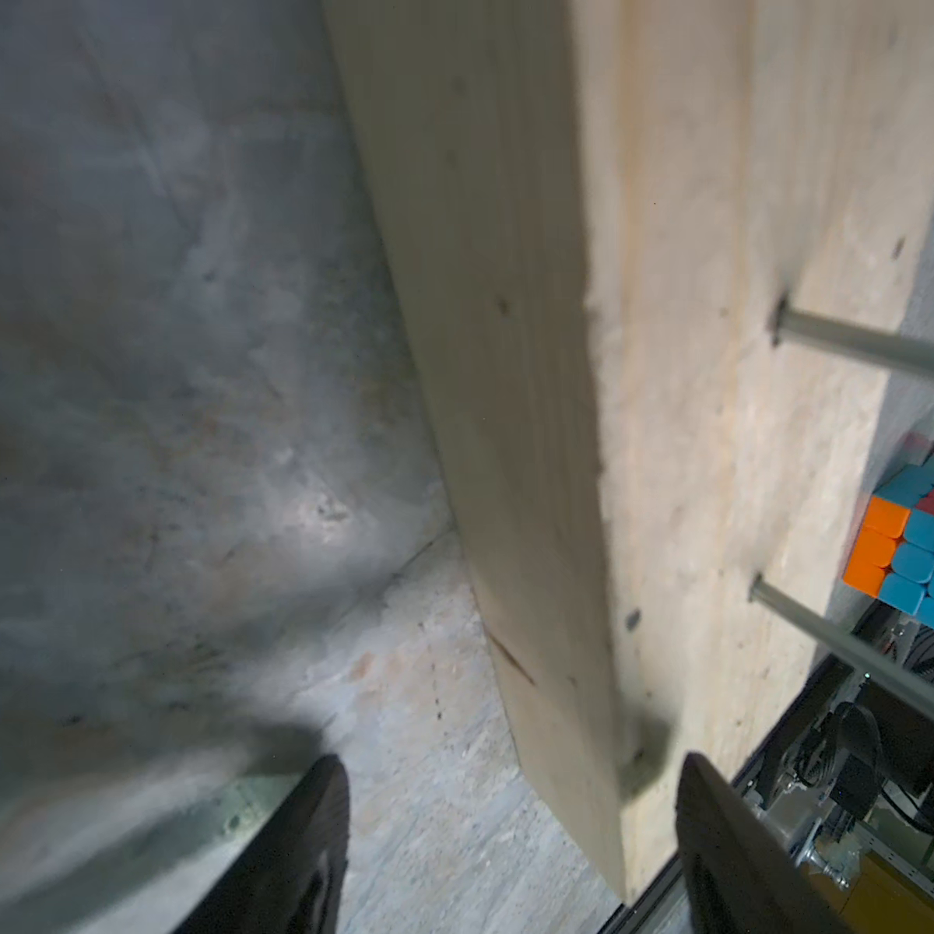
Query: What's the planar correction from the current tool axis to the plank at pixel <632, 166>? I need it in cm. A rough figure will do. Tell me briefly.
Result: Approximately 1 cm to the right and 9 cm up.
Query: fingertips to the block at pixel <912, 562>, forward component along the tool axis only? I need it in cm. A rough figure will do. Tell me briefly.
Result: The block at pixel <912, 562>: 16 cm.
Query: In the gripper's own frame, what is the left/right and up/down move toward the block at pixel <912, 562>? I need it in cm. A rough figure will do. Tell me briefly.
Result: It's 21 cm to the right and 7 cm down.
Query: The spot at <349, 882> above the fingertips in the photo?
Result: No.
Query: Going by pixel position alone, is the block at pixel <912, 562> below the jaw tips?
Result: No.
